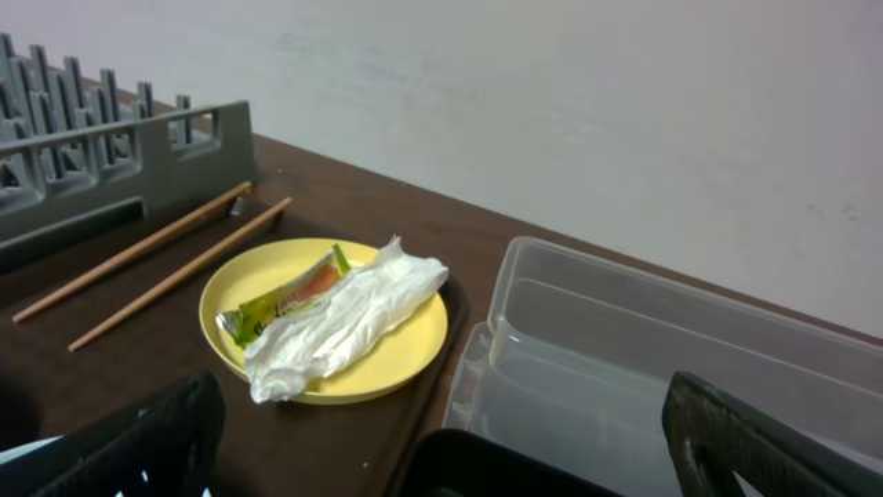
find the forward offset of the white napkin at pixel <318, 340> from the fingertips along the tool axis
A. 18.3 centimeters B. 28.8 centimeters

A

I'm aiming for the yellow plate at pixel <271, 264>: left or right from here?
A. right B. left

B

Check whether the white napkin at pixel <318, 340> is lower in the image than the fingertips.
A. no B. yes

A

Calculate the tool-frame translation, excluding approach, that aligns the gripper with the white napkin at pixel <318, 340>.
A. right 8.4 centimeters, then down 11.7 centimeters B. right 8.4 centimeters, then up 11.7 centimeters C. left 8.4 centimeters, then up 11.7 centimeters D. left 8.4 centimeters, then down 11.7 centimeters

D

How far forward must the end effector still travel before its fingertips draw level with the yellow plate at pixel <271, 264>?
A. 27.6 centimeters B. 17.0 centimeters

A

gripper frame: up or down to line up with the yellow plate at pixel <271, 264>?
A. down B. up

A

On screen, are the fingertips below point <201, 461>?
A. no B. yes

A

